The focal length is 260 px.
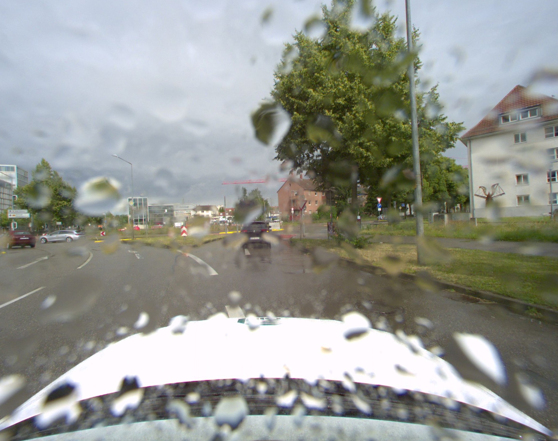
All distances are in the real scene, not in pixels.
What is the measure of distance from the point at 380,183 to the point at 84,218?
75.7 meters

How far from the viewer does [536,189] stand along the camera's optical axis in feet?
119

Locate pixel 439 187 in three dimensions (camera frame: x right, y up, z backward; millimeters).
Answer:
(40547, 8179, -71338)

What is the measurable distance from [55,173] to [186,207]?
46100 millimetres

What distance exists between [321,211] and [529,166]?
4303cm

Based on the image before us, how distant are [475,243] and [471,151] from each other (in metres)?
35.4

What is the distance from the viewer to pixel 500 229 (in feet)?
51.4

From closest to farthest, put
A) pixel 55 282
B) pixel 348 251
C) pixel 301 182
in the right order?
1. pixel 55 282
2. pixel 348 251
3. pixel 301 182

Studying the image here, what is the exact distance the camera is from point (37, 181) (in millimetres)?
45325

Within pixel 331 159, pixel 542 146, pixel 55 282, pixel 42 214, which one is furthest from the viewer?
pixel 42 214

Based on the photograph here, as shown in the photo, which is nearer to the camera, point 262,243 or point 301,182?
point 262,243

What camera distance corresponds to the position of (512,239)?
12854 mm

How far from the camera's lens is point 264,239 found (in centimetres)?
1436

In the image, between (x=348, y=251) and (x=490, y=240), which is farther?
(x=490, y=240)

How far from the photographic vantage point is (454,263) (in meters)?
8.00

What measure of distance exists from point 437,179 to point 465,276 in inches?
2984

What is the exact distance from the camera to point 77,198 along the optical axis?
5033cm

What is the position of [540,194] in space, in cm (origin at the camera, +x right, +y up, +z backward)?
(3244, 324, -3623)

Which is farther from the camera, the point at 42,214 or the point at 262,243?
the point at 42,214

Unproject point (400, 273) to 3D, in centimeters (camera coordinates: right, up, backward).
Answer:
(302, -133, -700)

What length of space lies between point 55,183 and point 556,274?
203 ft

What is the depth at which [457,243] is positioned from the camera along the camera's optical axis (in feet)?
41.1

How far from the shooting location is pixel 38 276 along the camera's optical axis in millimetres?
7803
